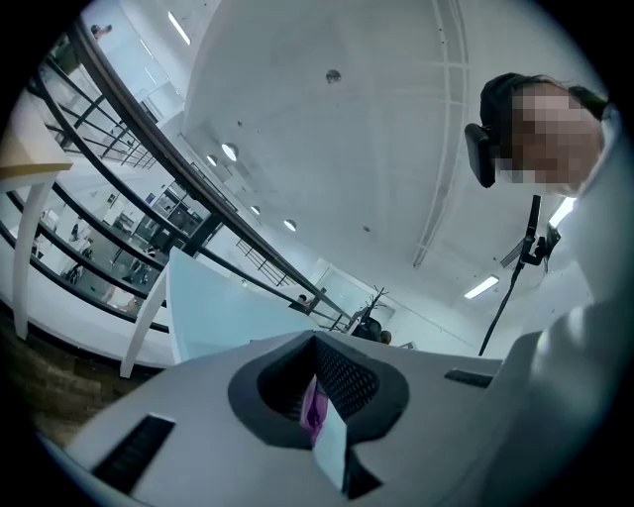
<question>If I'm looking through this camera, how far away is the ceiling located at (326, 149)? Tell me briefly.</question>
<answer>Roughly 8.5 feet from the viewpoint.</answer>
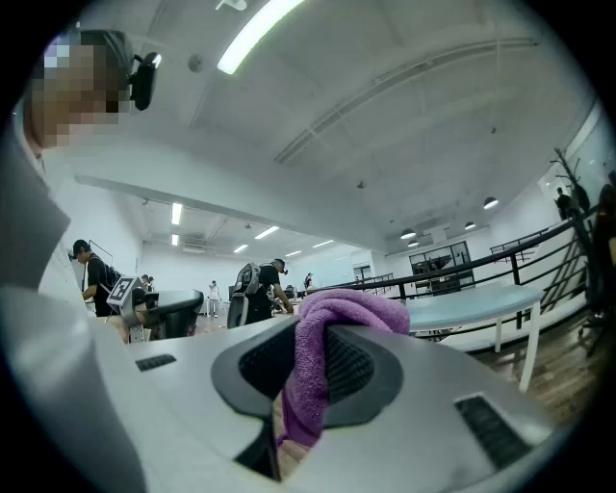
<question>If I'm looking through this camera, how far away is the surface at (408, 137)? Tell me briefly.</question>
<answer>Roughly 6.7 feet from the viewpoint.</answer>
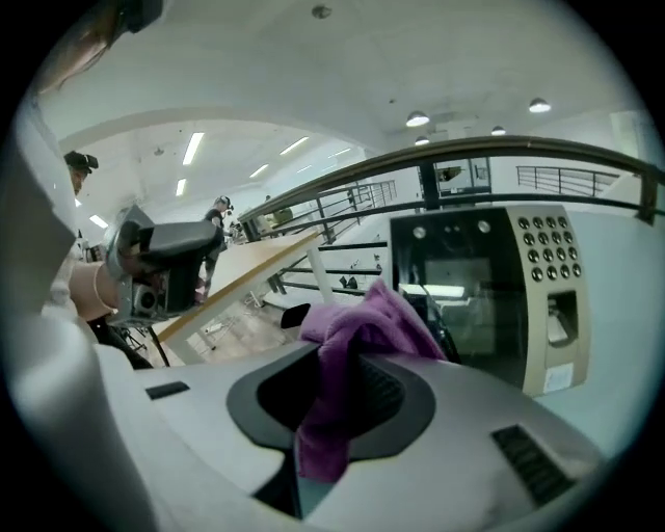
<question>If I'm looking through this camera, how far away is the surface at (425, 128)? Tell me briefly.</question>
<answer>Roughly 11.3 feet from the viewpoint.</answer>
